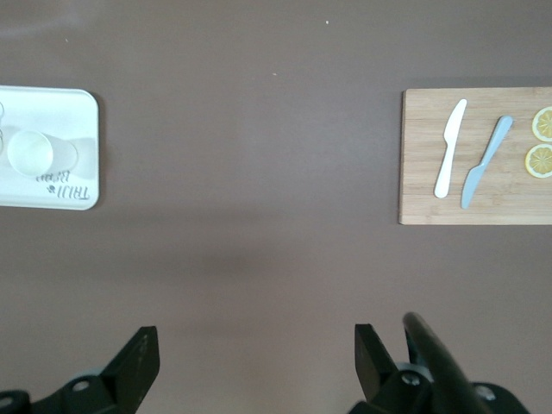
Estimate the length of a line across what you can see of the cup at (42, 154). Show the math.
Physical span ~ 6.9 cm
Edge pixels: (42, 134), (42, 174)
Apparent span = 174 - 134 = 40 px
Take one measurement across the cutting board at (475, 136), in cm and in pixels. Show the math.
Physical span ~ 23.5 cm
Edge pixels: (475, 88), (475, 223)
Apparent span = 223 - 88 = 135 px
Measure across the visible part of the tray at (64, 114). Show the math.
Physical span ~ 22.3 cm
Edge pixels: (49, 88), (49, 208)
Apparent span = 208 - 88 = 120 px
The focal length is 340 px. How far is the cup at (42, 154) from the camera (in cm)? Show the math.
Depth = focal length * physical span / apparent span = 340 * 6.9 / 40 = 58.6 cm
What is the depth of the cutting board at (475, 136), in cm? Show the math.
Depth = focal length * physical span / apparent span = 340 * 23.5 / 135 = 59.2 cm
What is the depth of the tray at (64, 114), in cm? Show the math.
Depth = focal length * physical span / apparent span = 340 * 22.3 / 120 = 63.2 cm
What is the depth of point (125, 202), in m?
0.630
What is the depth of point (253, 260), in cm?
63.1
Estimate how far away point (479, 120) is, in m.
0.572
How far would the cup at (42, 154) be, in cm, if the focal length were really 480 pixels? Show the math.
Depth = focal length * physical span / apparent span = 480 * 6.9 / 40 = 82.8 cm
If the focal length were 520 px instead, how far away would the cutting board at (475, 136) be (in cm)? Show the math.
Depth = focal length * physical span / apparent span = 520 * 23.5 / 135 = 90.5 cm
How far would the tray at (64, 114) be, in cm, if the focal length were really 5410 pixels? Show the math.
Depth = focal length * physical span / apparent span = 5410 * 22.3 / 120 = 1005.4 cm
